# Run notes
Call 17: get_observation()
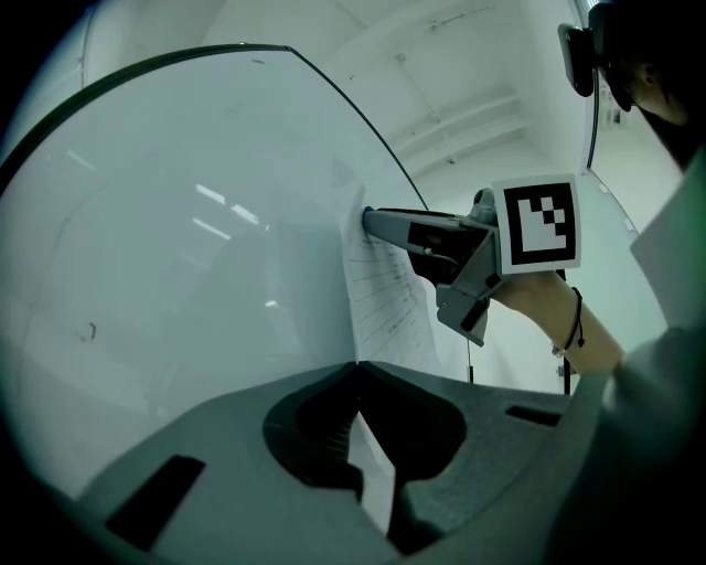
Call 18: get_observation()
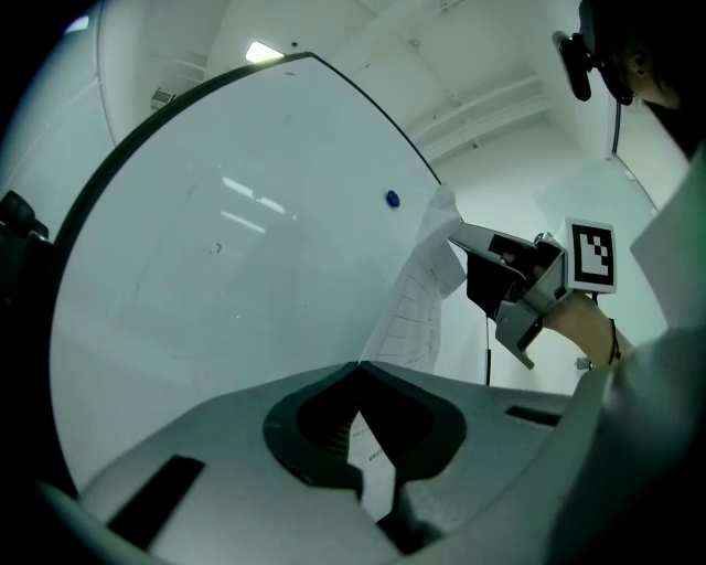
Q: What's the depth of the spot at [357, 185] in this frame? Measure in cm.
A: around 20.3 centimeters
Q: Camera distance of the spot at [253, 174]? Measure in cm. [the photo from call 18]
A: around 11.5 centimeters
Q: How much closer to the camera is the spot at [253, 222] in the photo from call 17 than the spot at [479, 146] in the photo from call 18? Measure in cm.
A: 146.9 centimeters
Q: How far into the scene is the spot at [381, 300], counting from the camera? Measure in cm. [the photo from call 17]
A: around 17.8 centimeters
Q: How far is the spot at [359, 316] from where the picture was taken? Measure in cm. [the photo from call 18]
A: around 16.5 centimeters
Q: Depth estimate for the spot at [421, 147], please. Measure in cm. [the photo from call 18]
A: around 187.1 centimeters
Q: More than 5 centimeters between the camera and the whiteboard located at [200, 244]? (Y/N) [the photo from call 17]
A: Y
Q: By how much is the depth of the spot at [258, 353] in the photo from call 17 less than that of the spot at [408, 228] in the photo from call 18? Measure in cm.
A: 17.5 centimeters
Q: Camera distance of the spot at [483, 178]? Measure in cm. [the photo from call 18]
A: around 150.1 centimeters
